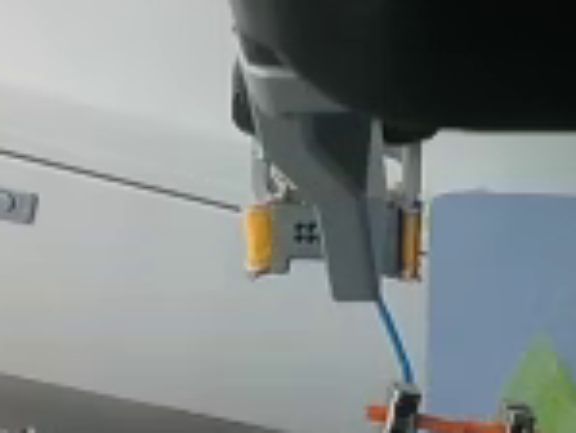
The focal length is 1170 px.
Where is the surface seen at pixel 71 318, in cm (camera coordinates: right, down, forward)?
(-19.4, 9.4, 112.5)

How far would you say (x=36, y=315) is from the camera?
1.124m

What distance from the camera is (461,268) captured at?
101.7 cm

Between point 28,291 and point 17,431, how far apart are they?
54.3cm

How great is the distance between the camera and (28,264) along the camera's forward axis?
43.90 inches

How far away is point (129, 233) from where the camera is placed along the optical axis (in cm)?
111.0

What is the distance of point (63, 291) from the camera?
112.0 centimetres

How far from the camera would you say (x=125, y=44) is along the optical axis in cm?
131.6

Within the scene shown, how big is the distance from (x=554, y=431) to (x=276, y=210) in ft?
1.084

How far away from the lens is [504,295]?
989 millimetres

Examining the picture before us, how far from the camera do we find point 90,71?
132.1 centimetres

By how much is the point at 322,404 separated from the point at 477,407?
0.267 metres

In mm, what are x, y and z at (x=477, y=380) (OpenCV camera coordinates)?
(149, 131, 922)

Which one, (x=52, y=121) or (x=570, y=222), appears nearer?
(x=570, y=222)

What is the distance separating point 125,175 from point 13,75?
0.286 m

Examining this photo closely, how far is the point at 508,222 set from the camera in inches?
41.76

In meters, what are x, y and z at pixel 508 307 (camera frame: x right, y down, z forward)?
(0.185, 0.077, 0.978)

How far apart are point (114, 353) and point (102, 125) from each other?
0.860 ft

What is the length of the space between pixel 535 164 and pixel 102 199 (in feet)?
1.527
